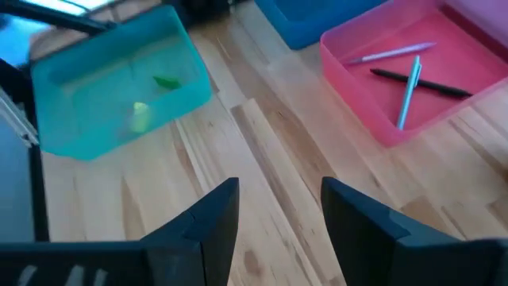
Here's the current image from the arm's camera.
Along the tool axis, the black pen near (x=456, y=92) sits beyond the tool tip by 0.282 m.
